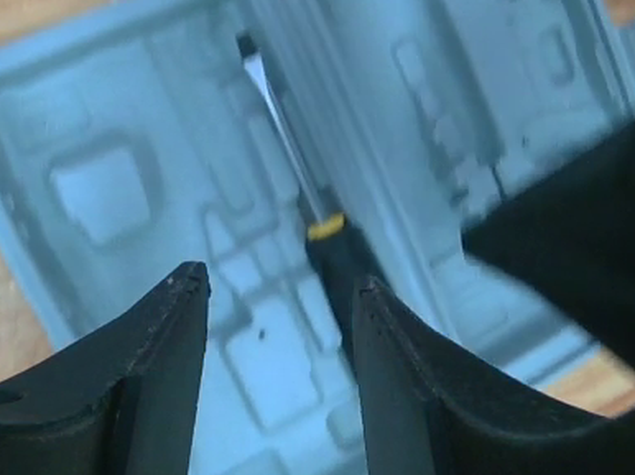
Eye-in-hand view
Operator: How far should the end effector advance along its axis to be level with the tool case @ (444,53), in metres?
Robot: 0.136
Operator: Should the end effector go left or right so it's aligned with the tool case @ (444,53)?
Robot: right
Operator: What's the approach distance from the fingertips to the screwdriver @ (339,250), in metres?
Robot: 0.056
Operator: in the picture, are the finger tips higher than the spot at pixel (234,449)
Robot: yes
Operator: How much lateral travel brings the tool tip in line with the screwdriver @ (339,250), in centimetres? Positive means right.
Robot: 2.1
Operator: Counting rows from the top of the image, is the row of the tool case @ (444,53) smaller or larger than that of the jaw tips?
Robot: smaller
